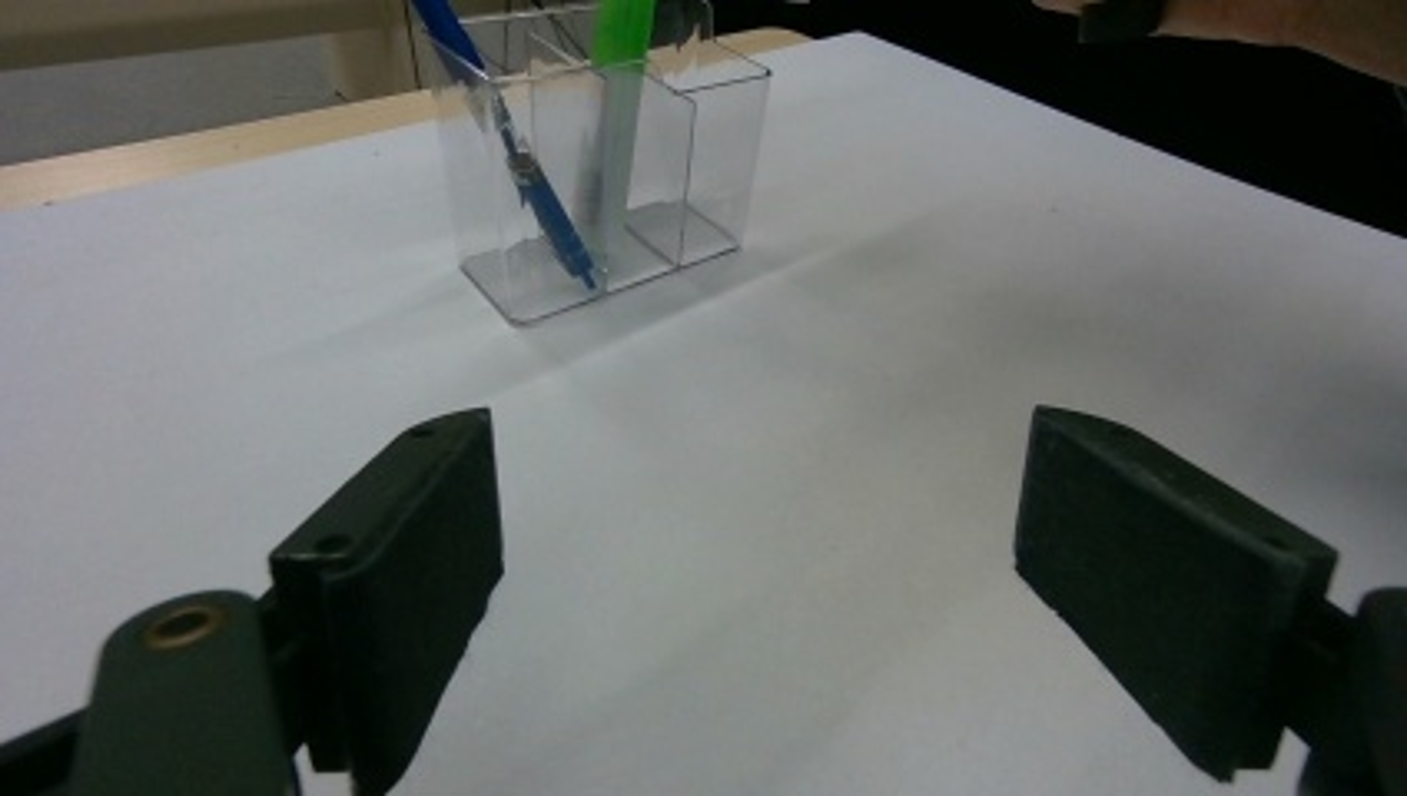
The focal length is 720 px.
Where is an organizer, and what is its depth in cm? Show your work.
Location: (638, 134)
Edges: (449, 177), (758, 133)
Apparent size = sqrt((758 - 449)^2 + (177 - 133)^2) = 312 px
Physical size ≈ 13.2 cm
Depth = focal length * physical size / apparent size = 720 * 13.2 / 312 = 30.5 cm
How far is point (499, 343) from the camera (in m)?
0.293
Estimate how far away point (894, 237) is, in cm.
38.7
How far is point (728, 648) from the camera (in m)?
0.206
